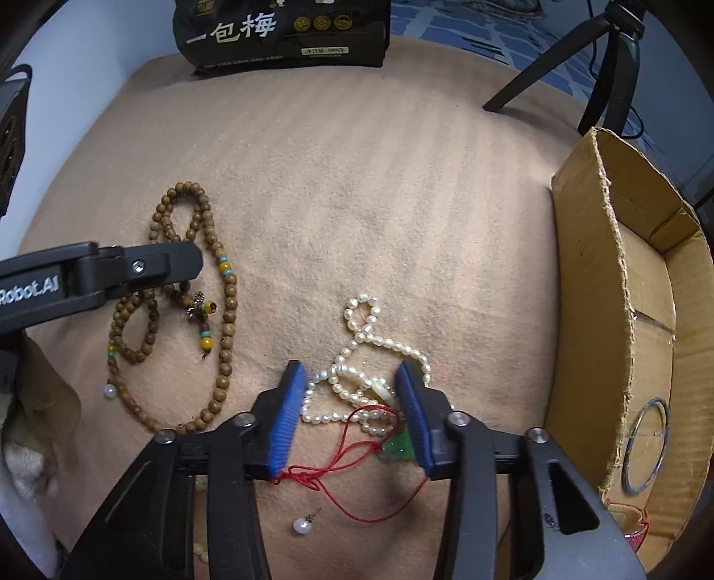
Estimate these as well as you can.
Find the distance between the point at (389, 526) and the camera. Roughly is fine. 9 cm
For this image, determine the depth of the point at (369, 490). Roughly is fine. 10 cm
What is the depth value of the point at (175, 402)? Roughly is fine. 11 cm
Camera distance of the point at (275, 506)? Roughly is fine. 9 cm
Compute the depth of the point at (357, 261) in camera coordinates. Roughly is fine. 13 cm
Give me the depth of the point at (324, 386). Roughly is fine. 11 cm
